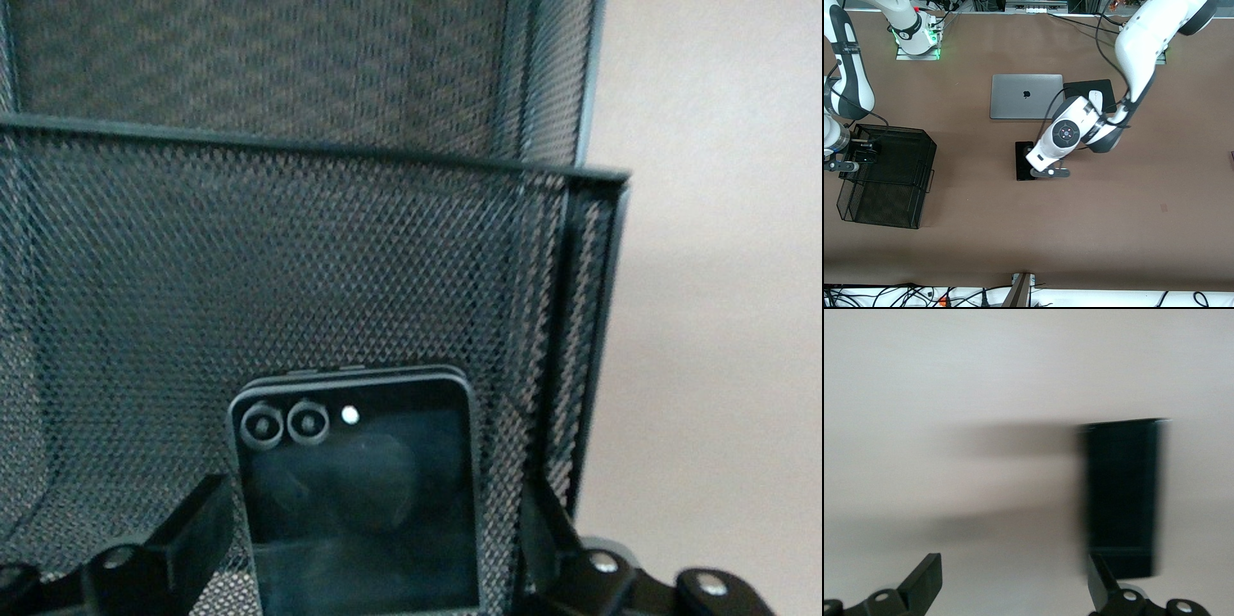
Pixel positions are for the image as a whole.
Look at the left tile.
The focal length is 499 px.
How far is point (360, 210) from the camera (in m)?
0.24
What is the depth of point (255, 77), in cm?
24.8
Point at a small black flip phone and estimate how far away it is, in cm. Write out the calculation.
Position in the image: (360, 507)
Edge pixels: (245, 502), (473, 488)
Span in the image = sqrt((473 - 245)**2 + (502 - 488)**2) = 228 px
True span ~ 7.0 cm
Distance = focal length * true span / span in the image = 499 * 7.0 / 228 = 15.3 cm
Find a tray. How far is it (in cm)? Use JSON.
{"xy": [322, 255], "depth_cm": 25.5}
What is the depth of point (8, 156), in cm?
22.0
